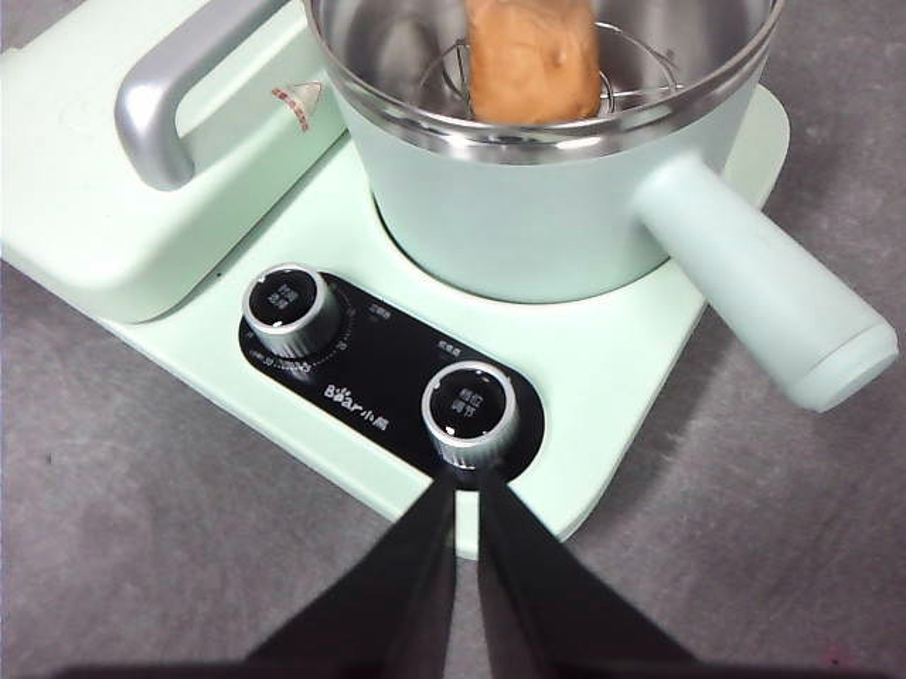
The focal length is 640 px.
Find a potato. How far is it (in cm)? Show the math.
Position in the image: (531, 55)
Edge pixels: (470, 62), (598, 62)
Apparent size = 598 - 470 = 128 px
True size: about 4.5 cm
Distance from the camera = focal length * true size / apparent size = 640 * 4.5 / 128 = 22.5 cm
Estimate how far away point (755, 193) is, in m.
0.27
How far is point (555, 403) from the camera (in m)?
0.24
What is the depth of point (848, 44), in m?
0.39
